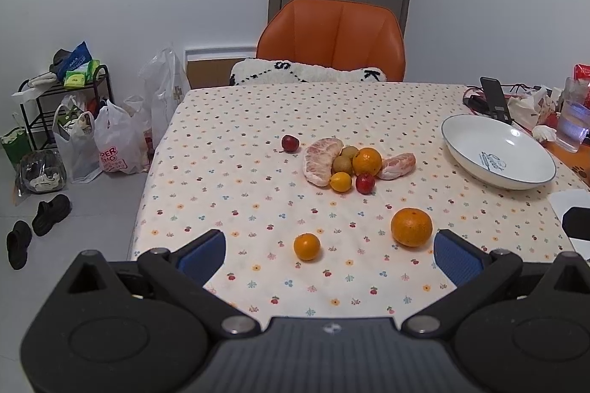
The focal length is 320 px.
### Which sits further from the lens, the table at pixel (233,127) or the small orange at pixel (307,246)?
In terms of distance to the camera, between the small orange at pixel (307,246) and the table the larger belongs to the table.

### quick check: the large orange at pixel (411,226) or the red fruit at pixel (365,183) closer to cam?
Out of the large orange at pixel (411,226) and the red fruit at pixel (365,183), closest to the camera is the large orange.

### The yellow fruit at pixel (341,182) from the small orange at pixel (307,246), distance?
In the real scene, the yellow fruit at pixel (341,182) and the small orange at pixel (307,246) are separated by 0.111 m, point to point.

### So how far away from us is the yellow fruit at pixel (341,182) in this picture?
Along the camera's viewing axis, the yellow fruit at pixel (341,182) is 0.374 m out.

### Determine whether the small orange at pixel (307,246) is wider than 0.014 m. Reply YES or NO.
YES

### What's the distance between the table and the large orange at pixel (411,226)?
The Euclidean distance from the table to the large orange at pixel (411,226) measures 0.322 m.

